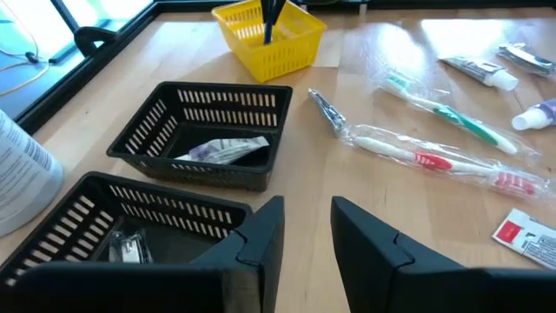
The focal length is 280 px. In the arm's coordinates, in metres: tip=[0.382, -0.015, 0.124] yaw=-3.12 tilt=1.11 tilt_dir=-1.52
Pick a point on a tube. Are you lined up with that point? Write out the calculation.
Tube: at (489, 73)
Going straight down, the gripper lands at: (307, 307)
Gap right in the image: about 0.233 m
Gap up in the image: about 0.241 m
Image right, in the arm's axes = (cos(yaw), sin(yaw)) = (cos(-3.12), sin(-3.12)) = (-1.000, -0.022)
Image up, in the arm's axes = (-sin(yaw), cos(yaw)) = (0.022, -1.000)
Move = gap right * image right + gap up * image up = 0.233 * (-1.000, -0.022) + 0.241 * (0.022, -1.000) = (-0.228, -0.246) m
Goal = tip + move = (0.382, -0.015) + (-0.228, -0.246) = (0.154, -0.261) m
Distance to move = sqrt((-0.228)^2 + (-0.246)^2) = 0.335 m
Lined up (within 0.02 m)? 0.335 >= 0.02, so no
